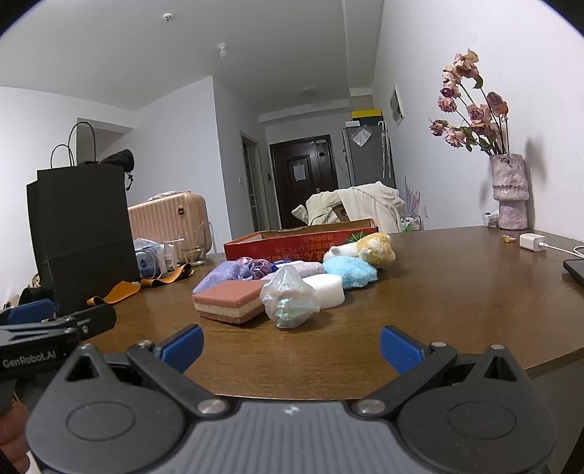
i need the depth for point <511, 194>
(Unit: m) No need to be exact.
0.60m
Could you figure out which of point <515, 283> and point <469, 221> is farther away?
point <469, 221>
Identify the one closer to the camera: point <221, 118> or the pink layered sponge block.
the pink layered sponge block
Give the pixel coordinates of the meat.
meat not visible
